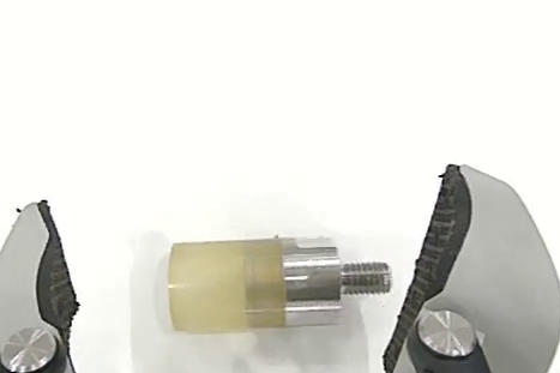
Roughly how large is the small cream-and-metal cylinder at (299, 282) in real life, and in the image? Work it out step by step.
Physical span ≈ 6.2 cm
Opposite edges: (167, 289), (391, 278)
Span in the image = √((391 − 167)² + (289 − 278)²) = 224 px
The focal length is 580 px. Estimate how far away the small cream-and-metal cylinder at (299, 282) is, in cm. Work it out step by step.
Distance from the camera = focal length × physical span ÷ span in the image = 580 × 6.2 ÷ 224 = 16.1 cm
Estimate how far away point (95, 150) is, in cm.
18.9
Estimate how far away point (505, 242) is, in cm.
9.1
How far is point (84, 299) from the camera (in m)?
0.176
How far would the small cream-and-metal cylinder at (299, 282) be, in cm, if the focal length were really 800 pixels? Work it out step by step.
Distance from the camera = focal length × physical span ÷ span in the image = 800 × 6.2 ÷ 224 = 22.1 cm
